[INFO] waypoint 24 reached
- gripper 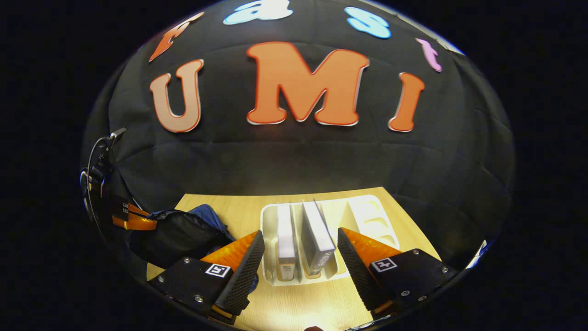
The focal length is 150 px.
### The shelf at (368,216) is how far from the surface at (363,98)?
42.2 cm

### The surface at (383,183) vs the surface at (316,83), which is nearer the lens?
the surface at (316,83)

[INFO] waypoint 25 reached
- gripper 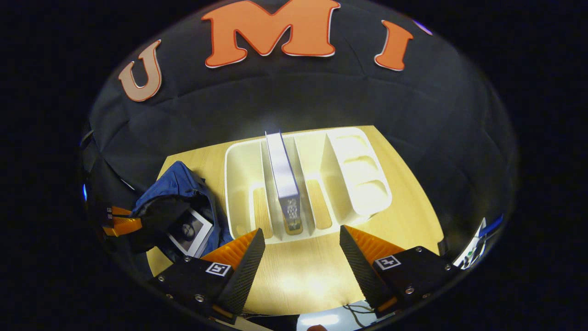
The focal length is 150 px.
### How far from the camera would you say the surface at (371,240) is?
9.9 cm

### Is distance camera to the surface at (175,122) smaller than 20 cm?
no

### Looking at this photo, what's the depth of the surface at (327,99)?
43.9 cm

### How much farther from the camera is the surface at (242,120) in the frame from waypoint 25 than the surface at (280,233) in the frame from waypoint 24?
22.4 cm

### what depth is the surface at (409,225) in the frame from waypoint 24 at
47.6 cm

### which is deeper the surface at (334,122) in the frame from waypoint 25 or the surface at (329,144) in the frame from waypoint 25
the surface at (334,122) in the frame from waypoint 25

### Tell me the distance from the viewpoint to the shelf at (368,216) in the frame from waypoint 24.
37.4 cm

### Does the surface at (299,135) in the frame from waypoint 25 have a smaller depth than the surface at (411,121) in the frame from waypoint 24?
yes

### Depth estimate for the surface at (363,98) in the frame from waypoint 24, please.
39.5 cm

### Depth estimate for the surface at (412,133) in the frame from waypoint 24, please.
50.0 cm

